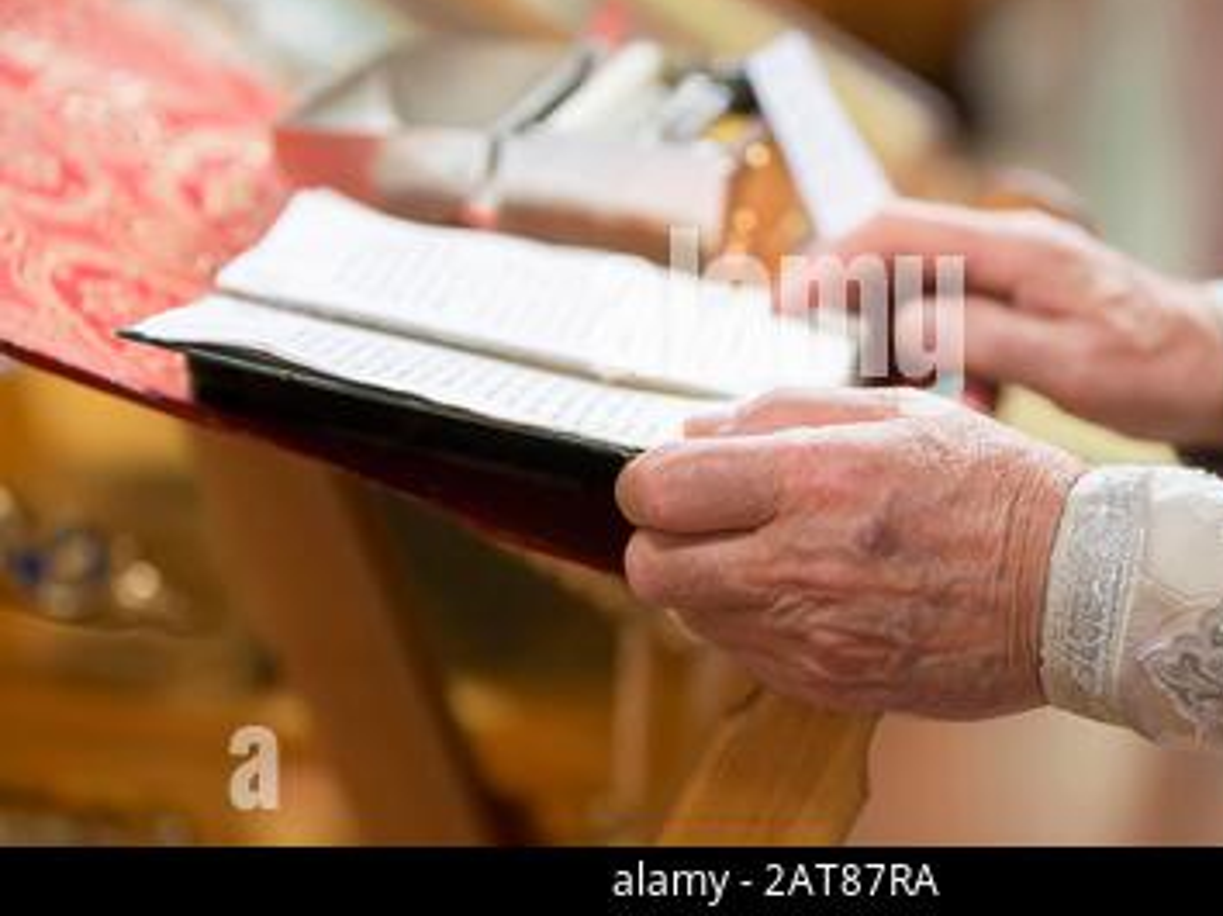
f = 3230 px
The camera sees the book page at (537, 302) at a depth of 93 centimeters.
The point at (975, 316) is at a depth of 101 centimeters.
The z-distance from the camera to the open book is 90 centimeters.
Between the open book at (485, 337) and the point at (975, 316), the distance is 18 centimeters.
